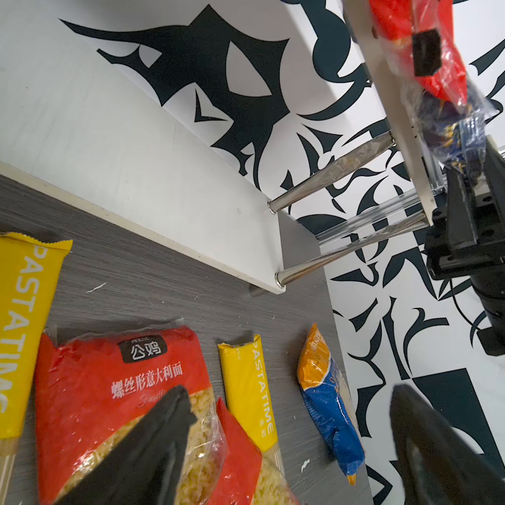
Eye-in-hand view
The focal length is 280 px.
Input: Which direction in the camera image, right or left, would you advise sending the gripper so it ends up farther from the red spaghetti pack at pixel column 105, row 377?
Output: Right.
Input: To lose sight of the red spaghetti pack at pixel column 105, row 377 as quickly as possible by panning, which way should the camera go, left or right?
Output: Right.
